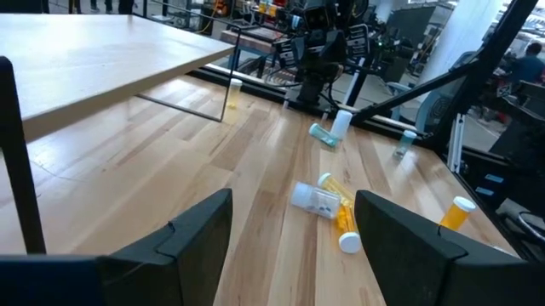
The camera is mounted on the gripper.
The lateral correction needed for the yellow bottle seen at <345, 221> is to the right.
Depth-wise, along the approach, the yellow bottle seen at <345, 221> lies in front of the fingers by 21.0 centimetres.
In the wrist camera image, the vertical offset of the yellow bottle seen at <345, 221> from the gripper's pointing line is 14.7 centimetres down.
